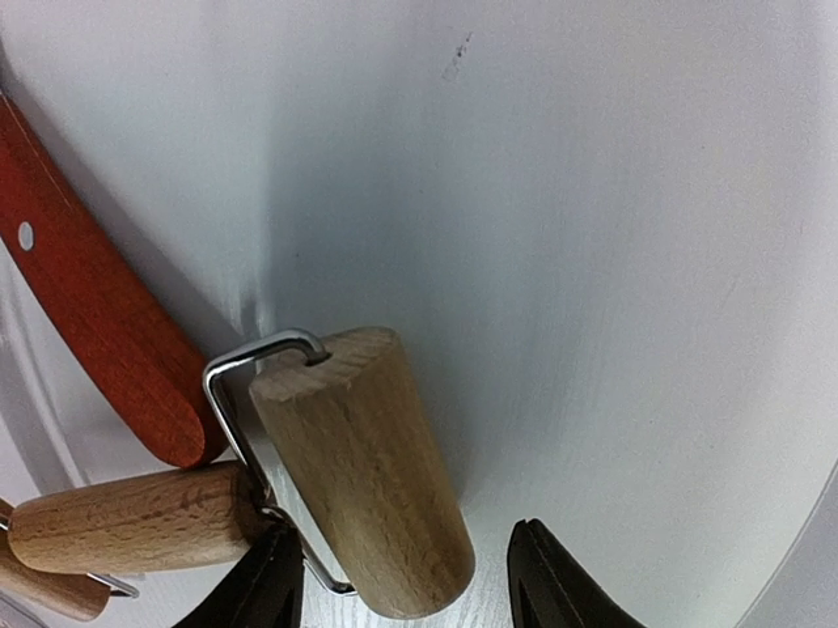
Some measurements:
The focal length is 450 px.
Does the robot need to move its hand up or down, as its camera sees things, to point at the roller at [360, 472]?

up

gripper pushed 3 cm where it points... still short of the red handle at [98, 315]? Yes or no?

no

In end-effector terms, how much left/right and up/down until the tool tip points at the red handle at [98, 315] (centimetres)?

left 7.2 cm / up 4.9 cm

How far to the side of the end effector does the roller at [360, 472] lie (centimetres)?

left 1.1 cm

